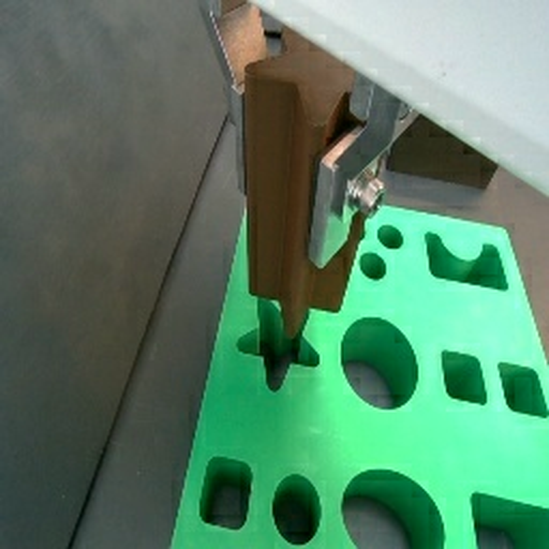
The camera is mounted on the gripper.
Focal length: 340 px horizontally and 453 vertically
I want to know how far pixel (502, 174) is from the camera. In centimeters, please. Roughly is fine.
roughly 41 cm
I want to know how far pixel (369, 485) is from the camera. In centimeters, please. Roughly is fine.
roughly 22 cm
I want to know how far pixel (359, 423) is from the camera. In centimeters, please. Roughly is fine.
roughly 21 cm
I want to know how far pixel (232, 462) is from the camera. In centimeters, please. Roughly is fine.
roughly 20 cm
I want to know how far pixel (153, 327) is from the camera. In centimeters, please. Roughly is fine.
roughly 29 cm
